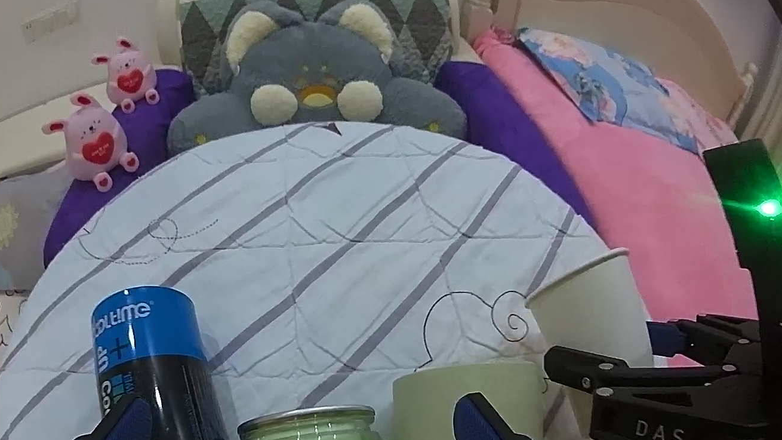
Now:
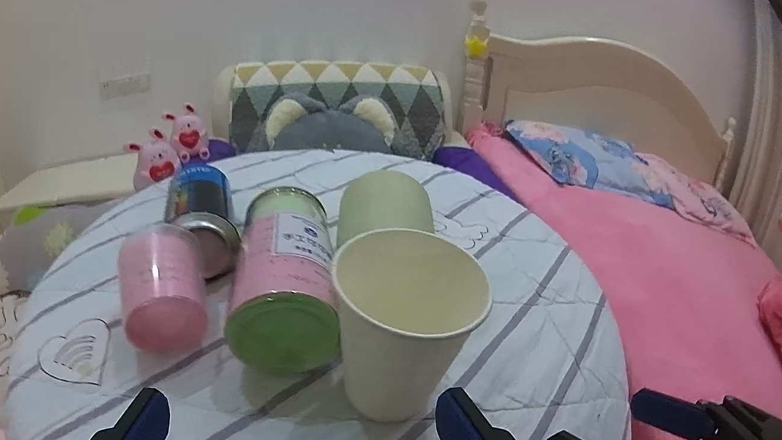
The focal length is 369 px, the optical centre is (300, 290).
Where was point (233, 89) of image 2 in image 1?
[180, 5]
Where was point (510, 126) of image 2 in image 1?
[524, 36]
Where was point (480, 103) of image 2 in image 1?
[489, 7]
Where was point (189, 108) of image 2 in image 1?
[125, 44]
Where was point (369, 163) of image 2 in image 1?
[399, 160]
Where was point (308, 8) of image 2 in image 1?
out of view
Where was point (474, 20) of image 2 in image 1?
out of view
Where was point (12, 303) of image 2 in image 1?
out of view
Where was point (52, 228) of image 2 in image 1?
out of view
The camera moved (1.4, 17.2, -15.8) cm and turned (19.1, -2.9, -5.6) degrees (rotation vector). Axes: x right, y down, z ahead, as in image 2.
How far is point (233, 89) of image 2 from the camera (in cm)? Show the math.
In image 1: (180, 5)
Lens distortion: too large to triangulate
Depth by eye ≈ 100.2 cm
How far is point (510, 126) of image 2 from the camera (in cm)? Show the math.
In image 1: (524, 36)
Lens distortion: too large to triangulate
Depth by eye ≈ 102.5 cm
